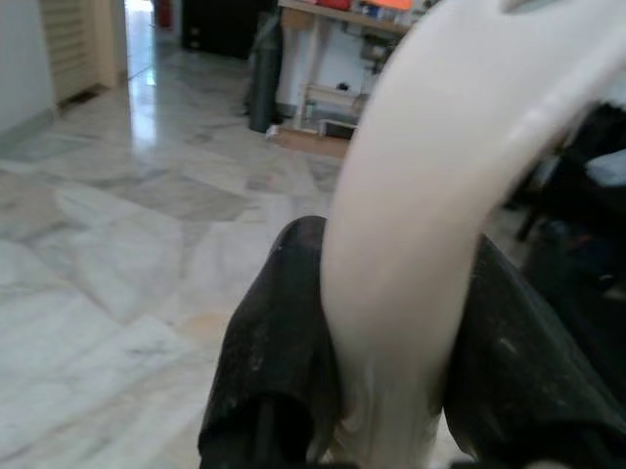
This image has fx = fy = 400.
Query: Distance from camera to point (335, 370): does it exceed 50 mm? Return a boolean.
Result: True
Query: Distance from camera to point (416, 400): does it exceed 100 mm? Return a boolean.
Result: False
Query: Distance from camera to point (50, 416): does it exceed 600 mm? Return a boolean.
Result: True
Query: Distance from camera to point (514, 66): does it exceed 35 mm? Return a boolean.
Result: True
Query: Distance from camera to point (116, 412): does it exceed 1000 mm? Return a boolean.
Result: False
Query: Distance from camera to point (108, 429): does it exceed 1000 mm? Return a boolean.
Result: False
